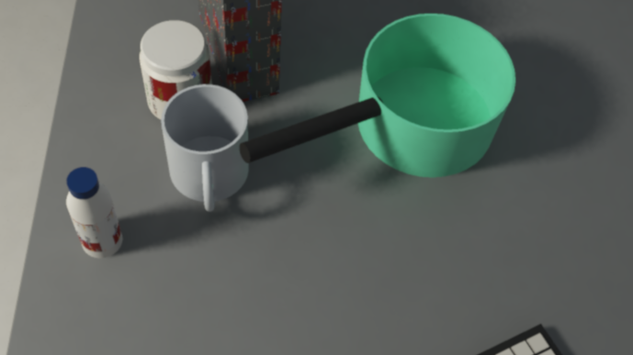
The point at <463, 53> has a depth from the camera of 105 centimetres.
The distance between the lens and the jar @ <173, 61> is 94 centimetres.
The photo places the mug @ <206, 130> at a depth of 100 centimetres.
